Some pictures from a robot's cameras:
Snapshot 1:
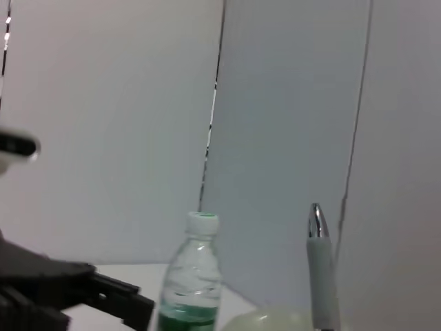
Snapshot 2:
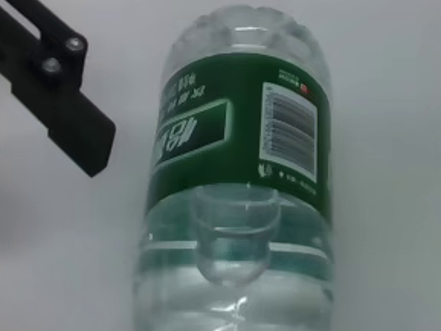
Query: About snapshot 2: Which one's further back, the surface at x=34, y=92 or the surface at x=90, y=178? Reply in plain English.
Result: Seen from the camera, of the surface at x=34, y=92 and the surface at x=90, y=178 the further one is the surface at x=90, y=178.
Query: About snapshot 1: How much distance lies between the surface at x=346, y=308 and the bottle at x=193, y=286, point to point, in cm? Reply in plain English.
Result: The straight-line distance between the surface at x=346, y=308 and the bottle at x=193, y=286 is 25.4 cm.
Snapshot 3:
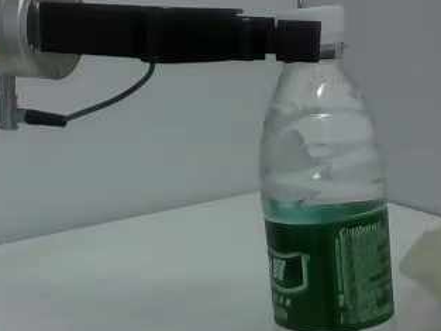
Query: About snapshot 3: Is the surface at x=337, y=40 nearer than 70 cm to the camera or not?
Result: Yes.
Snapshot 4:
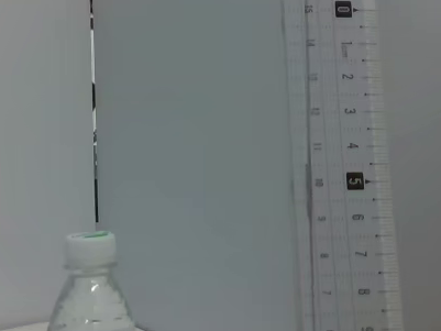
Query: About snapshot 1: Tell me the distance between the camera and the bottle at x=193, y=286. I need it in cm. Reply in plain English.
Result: The distance from the camera to the bottle at x=193, y=286 is 38.8 cm.
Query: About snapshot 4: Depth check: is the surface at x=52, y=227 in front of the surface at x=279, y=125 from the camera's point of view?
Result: No.
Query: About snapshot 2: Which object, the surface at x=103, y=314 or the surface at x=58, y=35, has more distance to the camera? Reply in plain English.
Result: Comparing the surface at x=58, y=35 and the surface at x=103, y=314, the more distant object is the surface at x=103, y=314.
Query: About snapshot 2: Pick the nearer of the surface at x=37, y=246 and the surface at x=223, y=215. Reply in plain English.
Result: Measured from the camera, the closer of the surface at x=37, y=246 and the surface at x=223, y=215 is the surface at x=223, y=215.
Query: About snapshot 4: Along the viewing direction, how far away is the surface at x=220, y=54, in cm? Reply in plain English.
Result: The camera depth at the surface at x=220, y=54 is 67.9 cm.
